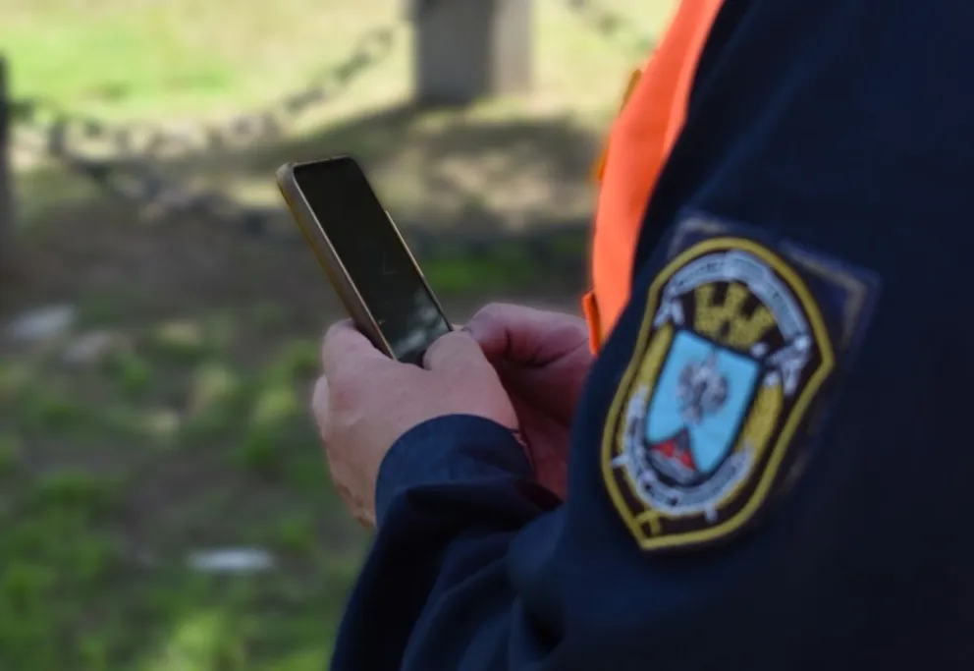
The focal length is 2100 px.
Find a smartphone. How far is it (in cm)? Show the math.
Position in the image: (363, 256)
Endpoints: (306, 164), (424, 353)
Size in pixels = sqrt((424 - 306)^2 + (353 - 164)^2) = 223 px
Physical size: about 10.8 cm
Depth = focal length * physical size / size in pixels = 2100 * 10.8 / 223 = 101.7 cm
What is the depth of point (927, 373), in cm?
70.9
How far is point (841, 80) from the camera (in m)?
0.722
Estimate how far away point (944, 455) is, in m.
0.715
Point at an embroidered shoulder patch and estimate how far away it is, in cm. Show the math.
Position in the image: (717, 392)
Endpoints: (655, 548), (770, 248)
Size in pixels = sqrt((770 - 655)^2 + (548 - 248)^2) = 321 px
Physical size: about 11.2 cm
Depth = focal length * physical size / size in pixels = 2100 * 11.2 / 321 = 73.3 cm
